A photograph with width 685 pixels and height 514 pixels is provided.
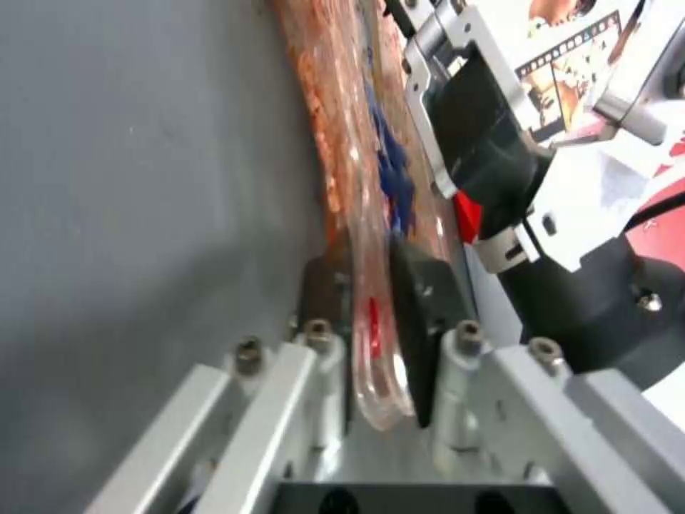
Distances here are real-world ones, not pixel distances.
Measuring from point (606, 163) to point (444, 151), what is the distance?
0.189 feet

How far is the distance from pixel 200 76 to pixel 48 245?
0.236ft

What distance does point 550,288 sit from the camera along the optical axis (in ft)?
0.47

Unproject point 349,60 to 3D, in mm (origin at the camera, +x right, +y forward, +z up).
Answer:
(3, 135, 58)

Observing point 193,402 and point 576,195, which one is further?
point 576,195

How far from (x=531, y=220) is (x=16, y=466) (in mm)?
161

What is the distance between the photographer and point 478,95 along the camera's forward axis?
13.2cm

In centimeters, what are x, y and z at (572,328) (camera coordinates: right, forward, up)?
(9.5, 14.2, -2.1)

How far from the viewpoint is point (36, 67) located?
88 millimetres

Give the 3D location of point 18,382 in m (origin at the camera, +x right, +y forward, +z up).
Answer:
(-0.070, 0.075, -0.020)

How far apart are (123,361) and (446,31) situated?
143mm

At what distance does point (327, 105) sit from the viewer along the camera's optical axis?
0.450 ft

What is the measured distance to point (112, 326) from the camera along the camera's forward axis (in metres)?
0.09

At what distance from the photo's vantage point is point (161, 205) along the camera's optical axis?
11.0 cm

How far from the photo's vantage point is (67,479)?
7.8 cm

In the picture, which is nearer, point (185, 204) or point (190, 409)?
point (190, 409)

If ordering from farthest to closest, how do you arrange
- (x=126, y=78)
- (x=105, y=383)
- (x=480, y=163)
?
(x=480, y=163)
(x=126, y=78)
(x=105, y=383)

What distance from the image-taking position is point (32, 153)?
85 millimetres

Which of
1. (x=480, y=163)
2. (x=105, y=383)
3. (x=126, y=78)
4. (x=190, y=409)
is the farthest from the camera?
(x=480, y=163)

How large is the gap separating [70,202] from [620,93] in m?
0.18

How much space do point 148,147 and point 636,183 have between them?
0.17 meters

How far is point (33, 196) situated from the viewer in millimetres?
83

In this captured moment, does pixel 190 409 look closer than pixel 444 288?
Yes
